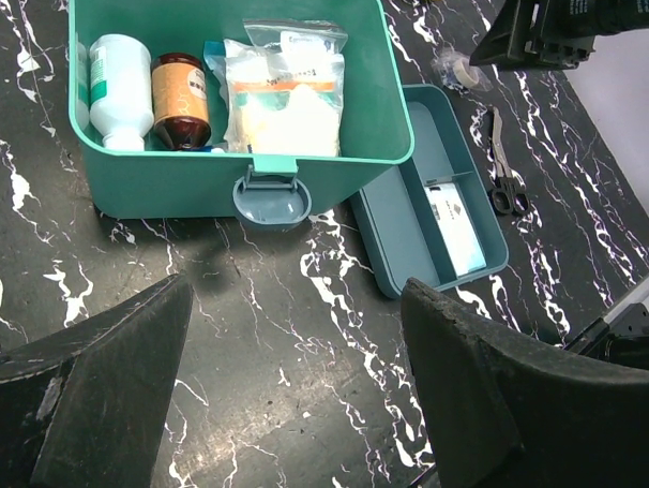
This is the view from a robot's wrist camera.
Prompt: The gripper needs to line up with the white packet; what side-to-side move does that take?
a. 17 cm right b. 17 cm left
Response: a.

Prompt: fingertips—the box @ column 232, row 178 distance?
a. 6 cm b. 14 cm
Response: b.

Prompt: Along the approach vector, what's the offset from the TCP to the brown bottle @ column 180, row 102?
a. 6 cm b. 20 cm c. 11 cm
Response: b.

Prompt: Tell me how far the end effector's fingertips are from the white bottle @ column 115, row 92.
a. 97 cm b. 24 cm c. 48 cm d. 197 cm
Response: b.

